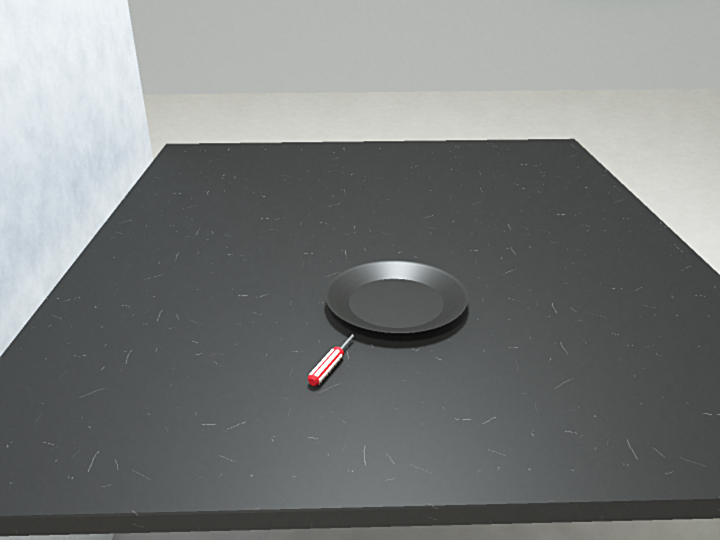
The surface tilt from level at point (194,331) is 0°.
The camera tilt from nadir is 62°.
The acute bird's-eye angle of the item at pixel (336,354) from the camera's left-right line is 64°.
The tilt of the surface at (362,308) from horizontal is 0°.
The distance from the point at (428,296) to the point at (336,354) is 9 inches.
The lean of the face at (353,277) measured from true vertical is 65°.
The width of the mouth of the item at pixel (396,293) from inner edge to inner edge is 9 inches.
